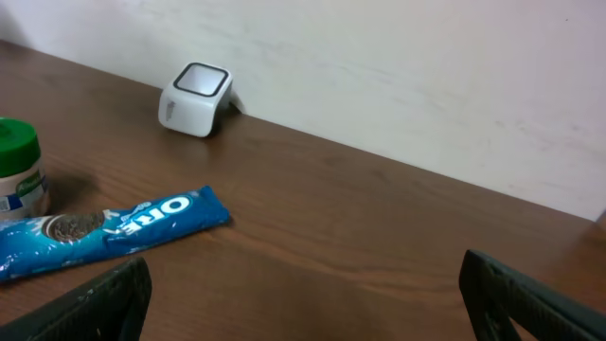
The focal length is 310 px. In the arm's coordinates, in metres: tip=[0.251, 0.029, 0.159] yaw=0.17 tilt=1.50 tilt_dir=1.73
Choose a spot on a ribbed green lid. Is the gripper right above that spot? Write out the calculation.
Ribbed green lid: pixel (20, 148)
Going straight down, the gripper lands: below the image
Offset right in the image: about -0.215 m
Offset up in the image: about 0.154 m
Image right, in the arm's axes = (cos(yaw), sin(yaw)) = (cos(0.17), sin(0.17)) = (0.986, 0.169)
Image up, in the arm's axes = (-sin(yaw), cos(yaw)) = (-0.169, 0.986)
Move = offset right * image right + offset up * image up = -0.215 * (0.986, 0.169) + 0.154 * (-0.169, 0.986) = (-0.238, 0.116) m
Goal = tip + move = (0.251, 0.029) + (-0.238, 0.116) = (0.013, 0.145) m
Length of the move = sqrt((-0.238)^2 + 0.116^2) = 0.265 m
Lined up (within 0.02 m)? 0.265 >= 0.02, so no
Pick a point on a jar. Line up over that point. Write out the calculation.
Jar: pixel (24, 188)
Going straight down, the gripper lands: below the image
Offset right in the image: about -0.214 m
Offset up in the image: about 0.148 m
Image right, in the arm's axes = (cos(yaw), sin(yaw)) = (cos(0.17), sin(0.17)) = (0.986, 0.169)
Image up, in the arm's axes = (-sin(yaw), cos(yaw)) = (-0.169, 0.986)
Move = offset right * image right + offset up * image up = -0.214 * (0.986, 0.169) + 0.148 * (-0.169, 0.986) = (-0.236, 0.110) m
Goal = tip + move = (0.251, 0.029) + (-0.236, 0.110) = (0.015, 0.139) m
Length of the move = sqrt((-0.236)^2 + 0.110^2) = 0.260 m
Lined up already (within 0.02 m)? 0.260 >= 0.02, so no
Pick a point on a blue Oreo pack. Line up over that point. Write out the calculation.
Blue Oreo pack: pixel (47, 242)
Going straight down, the gripper lands: below the image
Offset right in the image: about -0.176 m
Offset up in the image: about 0.115 m
Image right, in the arm's axes = (cos(yaw), sin(yaw)) = (cos(0.17), sin(0.17)) = (0.986, 0.169)
Image up, in the arm's axes = (-sin(yaw), cos(yaw)) = (-0.169, 0.986)
Move = offset right * image right + offset up * image up = -0.176 * (0.986, 0.169) + 0.115 * (-0.169, 0.986) = (-0.193, 0.084) m
Goal = tip + move = (0.251, 0.029) + (-0.193, 0.084) = (0.058, 0.113) m
Length of the move = sqrt((-0.193)^2 + 0.084^2) = 0.210 m
Lined up already (within 0.02 m)? 0.210 >= 0.02, so no
